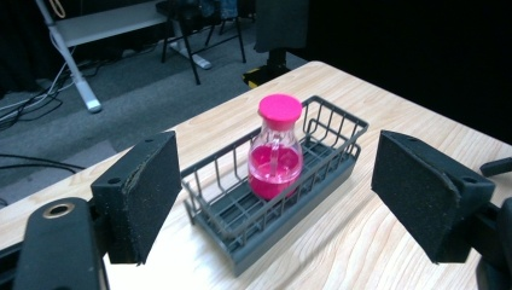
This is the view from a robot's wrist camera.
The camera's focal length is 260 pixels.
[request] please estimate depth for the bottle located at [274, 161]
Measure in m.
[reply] roughly 0.278m
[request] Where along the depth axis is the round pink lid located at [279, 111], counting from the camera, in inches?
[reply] roughly 9.9in
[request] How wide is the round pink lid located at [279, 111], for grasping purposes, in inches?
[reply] roughly 1.6in
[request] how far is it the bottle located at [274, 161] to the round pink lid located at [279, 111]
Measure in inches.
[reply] roughly 2.2in
